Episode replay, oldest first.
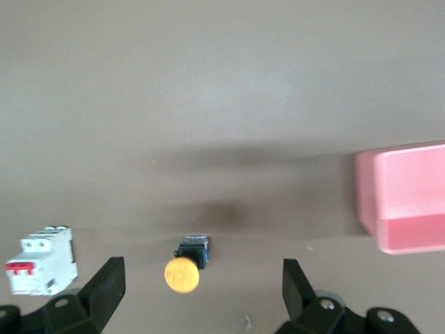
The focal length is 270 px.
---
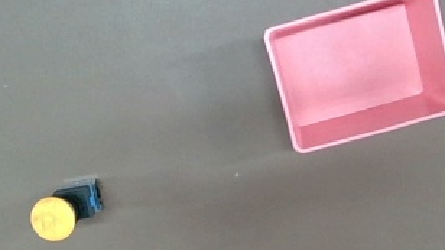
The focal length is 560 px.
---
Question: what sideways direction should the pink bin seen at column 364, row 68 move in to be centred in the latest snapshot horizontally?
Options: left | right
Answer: left

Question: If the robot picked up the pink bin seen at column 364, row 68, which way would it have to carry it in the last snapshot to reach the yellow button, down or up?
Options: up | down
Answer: down

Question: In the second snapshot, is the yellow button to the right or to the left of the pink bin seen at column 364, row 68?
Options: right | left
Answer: left

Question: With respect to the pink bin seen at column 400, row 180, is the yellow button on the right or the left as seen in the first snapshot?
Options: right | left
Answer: left

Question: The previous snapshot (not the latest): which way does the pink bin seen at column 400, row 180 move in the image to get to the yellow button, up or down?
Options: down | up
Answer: down

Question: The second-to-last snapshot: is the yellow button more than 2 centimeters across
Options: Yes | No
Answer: Yes

